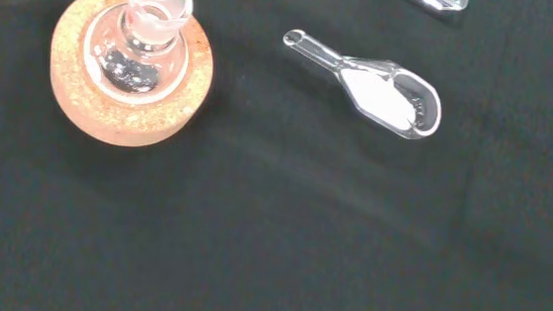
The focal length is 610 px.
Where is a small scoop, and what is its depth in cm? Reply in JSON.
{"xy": [386, 92], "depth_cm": 37.4}
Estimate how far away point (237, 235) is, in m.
0.334
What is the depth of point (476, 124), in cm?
40.7
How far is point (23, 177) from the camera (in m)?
0.305
